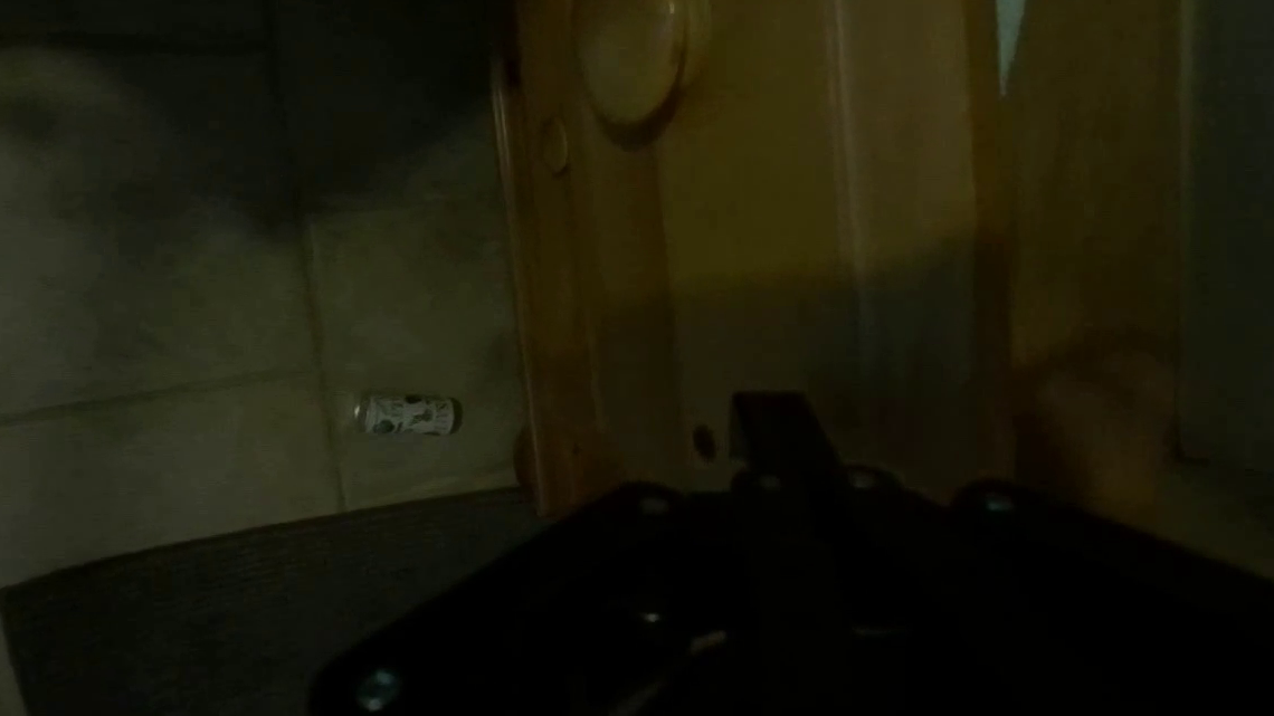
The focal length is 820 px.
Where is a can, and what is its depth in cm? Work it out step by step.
Pixel: (411, 413)
Edges: (349, 411), (462, 417)
Apparent size = sqrt((462 - 349)**2 + (417 - 411)**2) = 113 px
Physical size ~ 11.5 cm
Distance = focal length * physical size / apparent size = 820 * 11.5 / 113 = 83.5 cm
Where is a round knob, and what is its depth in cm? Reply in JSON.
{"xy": [629, 34], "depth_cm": 20.6}
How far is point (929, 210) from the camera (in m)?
0.17
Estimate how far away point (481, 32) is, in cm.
84.3
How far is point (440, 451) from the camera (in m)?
0.89
